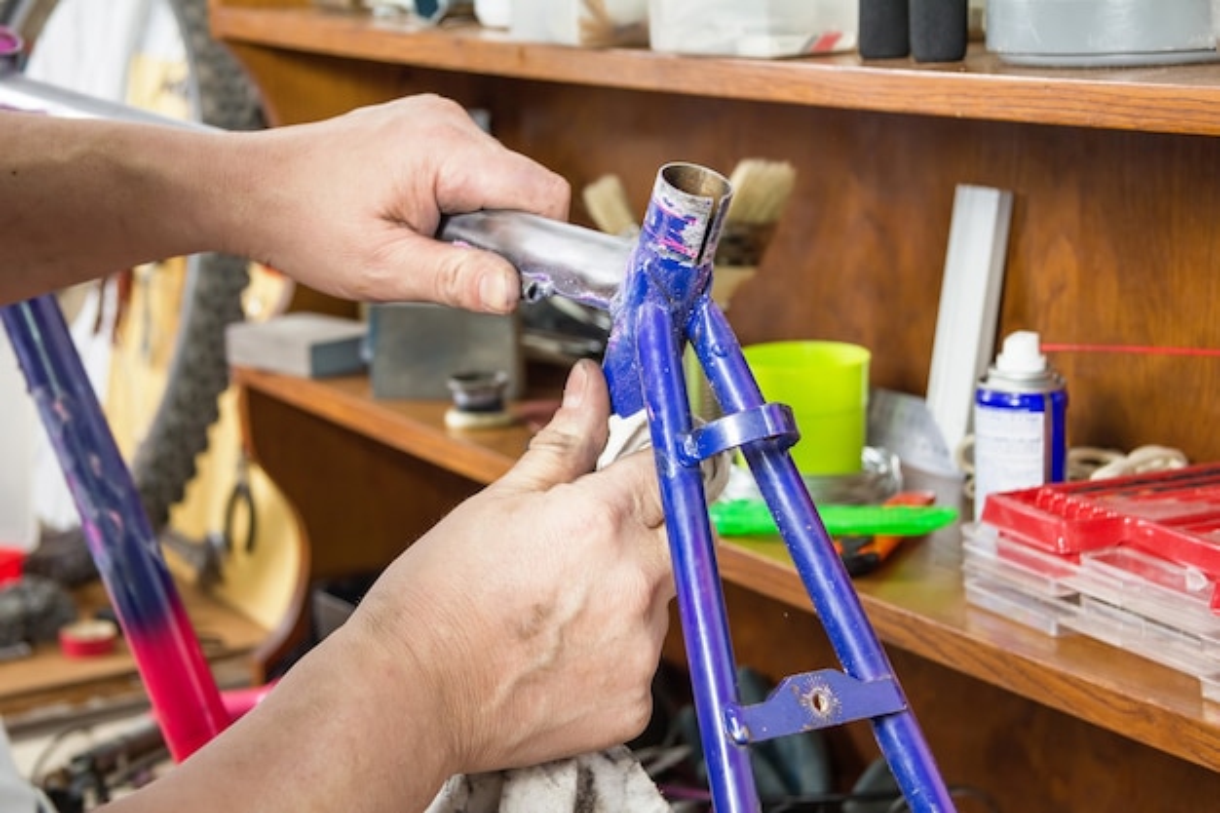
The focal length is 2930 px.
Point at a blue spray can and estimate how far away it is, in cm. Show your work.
Position in the image: (1020, 422)
Endpoints: (977, 517), (1029, 332)
Span in the image = sqrt((1029 - 977)**2 + (517 - 332)**2) = 192 px
Physical span ~ 12.8 cm
Depth = focal length * physical span / span in the image = 2930 * 12.8 / 192 = 195.3 cm
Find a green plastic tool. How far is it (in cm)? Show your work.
Position in the image: (835, 519)
Endpoints: (712, 517), (955, 519)
Span in the image = sqrt((955 - 712)**2 + (519 - 517)**2) = 243 px
Physical span ~ 16.3 cm
Depth = focal length * physical span / span in the image = 2930 * 16.3 / 243 = 196.5 cm
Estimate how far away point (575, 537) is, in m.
1.491
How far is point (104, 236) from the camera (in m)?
1.769
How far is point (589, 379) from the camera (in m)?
1.520
